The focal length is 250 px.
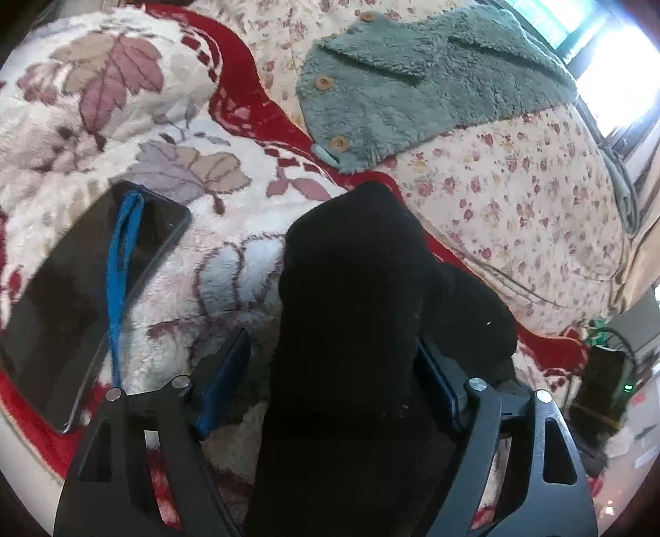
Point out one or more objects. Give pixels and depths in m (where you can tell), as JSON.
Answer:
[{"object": "black pants", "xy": [350, 313]}, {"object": "rose-print quilt", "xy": [515, 165], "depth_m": 0.389}, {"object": "blue strap", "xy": [117, 282], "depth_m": 0.099}]

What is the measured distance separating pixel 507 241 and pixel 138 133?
633mm

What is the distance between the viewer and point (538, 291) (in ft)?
1.503

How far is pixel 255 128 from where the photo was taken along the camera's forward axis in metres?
0.326

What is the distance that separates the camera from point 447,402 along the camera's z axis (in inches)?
2.62

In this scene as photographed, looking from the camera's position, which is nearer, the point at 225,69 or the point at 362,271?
the point at 362,271

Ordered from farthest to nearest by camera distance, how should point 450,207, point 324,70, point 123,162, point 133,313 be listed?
point 450,207, point 324,70, point 123,162, point 133,313

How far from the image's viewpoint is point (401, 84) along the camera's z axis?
1.101 ft

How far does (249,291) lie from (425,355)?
0.106 m

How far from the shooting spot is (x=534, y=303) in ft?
1.548

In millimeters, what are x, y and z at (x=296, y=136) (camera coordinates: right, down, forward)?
(-48, -212, 363)

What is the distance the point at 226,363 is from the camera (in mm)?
85

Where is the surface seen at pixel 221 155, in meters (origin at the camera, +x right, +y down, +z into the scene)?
(-0.109, -0.118, 0.228)

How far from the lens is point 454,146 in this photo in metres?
0.382

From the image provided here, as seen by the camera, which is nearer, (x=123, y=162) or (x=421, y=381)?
(x=421, y=381)

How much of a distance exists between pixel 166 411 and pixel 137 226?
118 millimetres

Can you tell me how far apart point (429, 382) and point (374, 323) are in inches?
1.32

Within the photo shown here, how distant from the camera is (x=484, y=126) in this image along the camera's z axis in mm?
371
